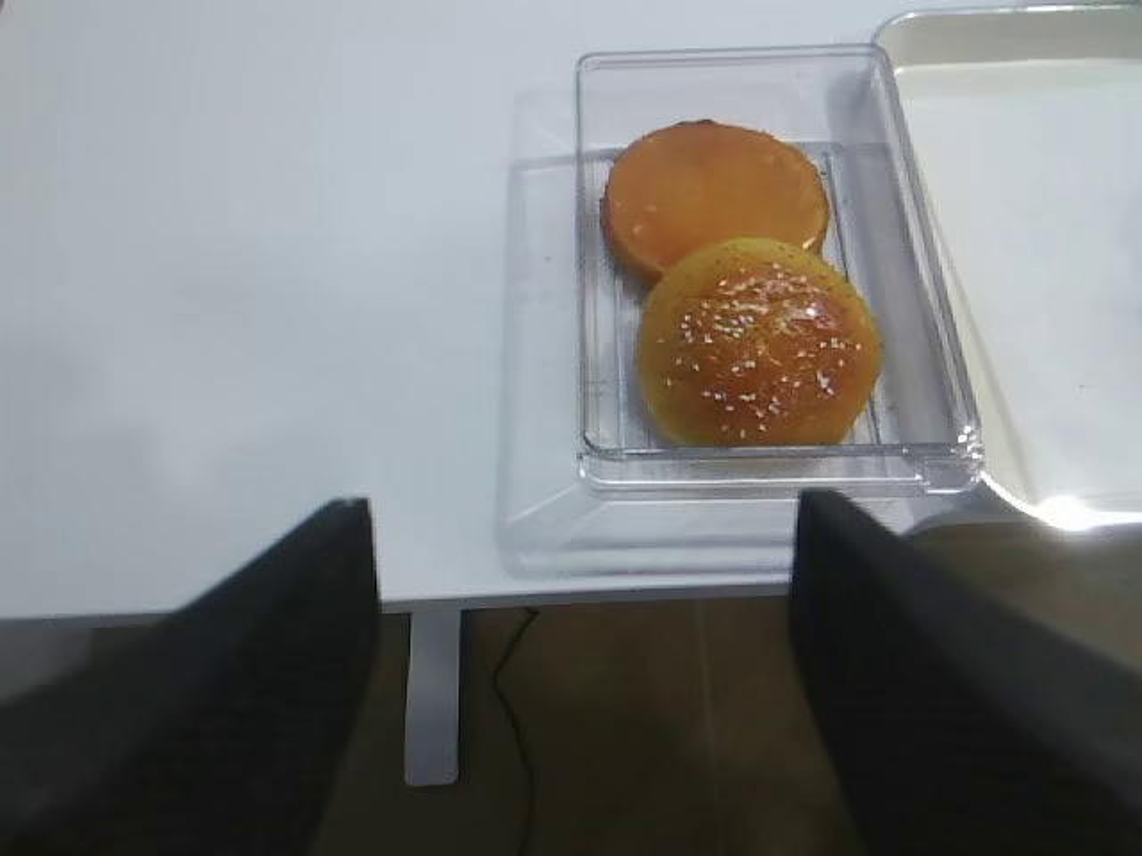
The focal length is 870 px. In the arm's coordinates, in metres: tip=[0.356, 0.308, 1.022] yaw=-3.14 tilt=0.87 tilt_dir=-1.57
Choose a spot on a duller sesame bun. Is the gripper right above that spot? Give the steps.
Duller sesame bun: at (759, 345)
Going straight down, the gripper lands at: (571, 830)
Offset right in the image ≈ 0.064 m
Offset up in the image ≈ 0.121 m
Image right, in the arm's axes = (cos(yaw), sin(yaw)) = (cos(-3.14), sin(-3.14)) = (-1.000, -0.002)
Image up, in the arm's axes = (-sin(yaw), cos(yaw)) = (0.002, -1.000)
Move = offset right × image right + offset up × image up = 0.064 × (-1.000, -0.002) + 0.121 × (0.002, -1.000) = (-0.064, -0.121) m
Target = tip + move = (0.356, 0.308) + (-0.064, -0.121) = (0.292, 0.187) m
Length of the move = √((-0.064)² + (-0.121)²) = 0.137 m
Lined up (within 0.02 m)? 0.137 ≥ 0.02, so no
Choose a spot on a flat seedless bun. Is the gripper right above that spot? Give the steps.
Flat seedless bun: at (714, 195)
Going straight down, the gripper lands at: (571, 830)
Offset right in the image ≈ 0.062 m
Offset up in the image ≈ 0.217 m
Image right, in the arm's axes = (cos(yaw), sin(yaw)) = (cos(-3.14), sin(-3.14)) = (-1.000, -0.002)
Image up, in the arm's axes = (-sin(yaw), cos(yaw)) = (0.002, -1.000)
Move = offset right × image right + offset up × image up = 0.062 × (-1.000, -0.002) + 0.217 × (0.002, -1.000) = (-0.062, -0.217) m
Target = tip + move = (0.356, 0.308) + (-0.062, -0.217) = (0.294, 0.091) m
Length of the move = √((-0.062)² + (-0.217)²) = 0.226 m
Lined up (within 0.02 m)? 0.226 ≥ 0.02, so no
